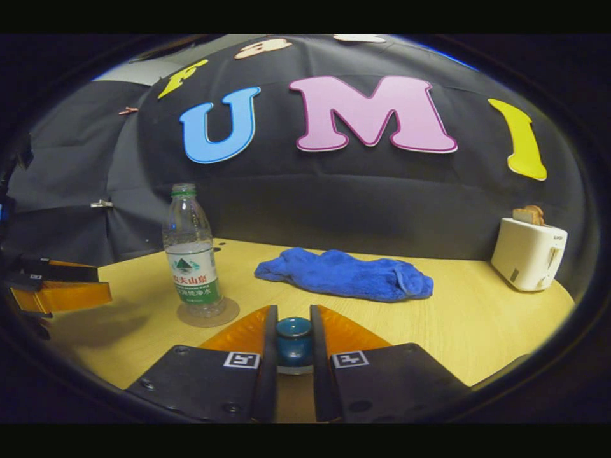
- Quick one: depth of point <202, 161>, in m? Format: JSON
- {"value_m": 0.533}
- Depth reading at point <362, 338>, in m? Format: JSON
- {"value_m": 0.085}
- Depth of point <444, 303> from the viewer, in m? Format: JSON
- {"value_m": 0.224}
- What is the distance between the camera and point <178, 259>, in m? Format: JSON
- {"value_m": 0.184}
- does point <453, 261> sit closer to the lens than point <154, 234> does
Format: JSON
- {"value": true}
